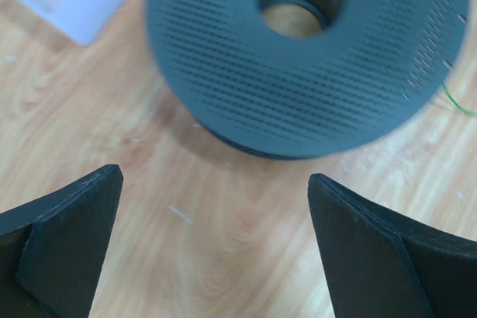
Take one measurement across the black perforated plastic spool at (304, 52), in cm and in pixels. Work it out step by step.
True span: about 18.1 cm
Edge pixels: (153, 52), (457, 52)
Apparent span = 457 - 153 = 304 px
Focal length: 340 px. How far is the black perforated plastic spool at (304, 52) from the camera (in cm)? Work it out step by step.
Distance = focal length * true span / apparent span = 340 * 18.1 / 304 = 20.2 cm
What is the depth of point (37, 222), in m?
0.08
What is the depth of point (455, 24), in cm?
19.6
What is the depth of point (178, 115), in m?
0.27
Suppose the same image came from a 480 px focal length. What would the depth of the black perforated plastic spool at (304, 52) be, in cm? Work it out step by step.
Distance = focal length * true span / apparent span = 480 * 18.1 / 304 = 28.6 cm
